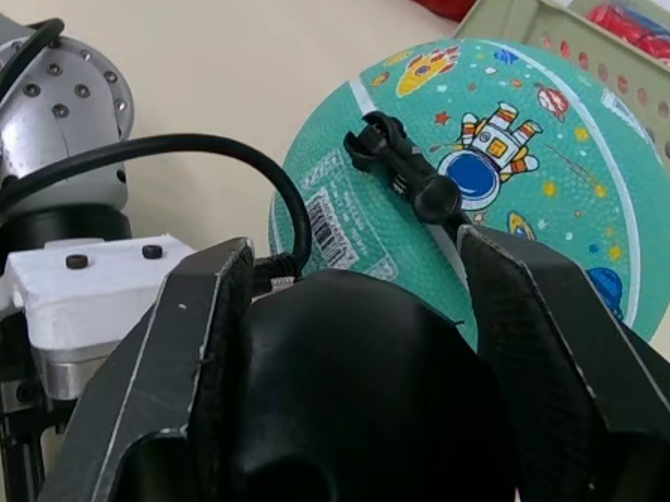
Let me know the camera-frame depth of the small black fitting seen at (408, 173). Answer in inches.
6.4 in.
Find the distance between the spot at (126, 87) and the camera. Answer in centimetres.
22.9 cm.
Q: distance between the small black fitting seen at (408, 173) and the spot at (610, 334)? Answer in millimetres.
101 mm.
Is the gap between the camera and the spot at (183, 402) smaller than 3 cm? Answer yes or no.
No.
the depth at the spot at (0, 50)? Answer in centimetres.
20.4 cm.
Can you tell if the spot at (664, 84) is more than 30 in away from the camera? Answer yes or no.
No.
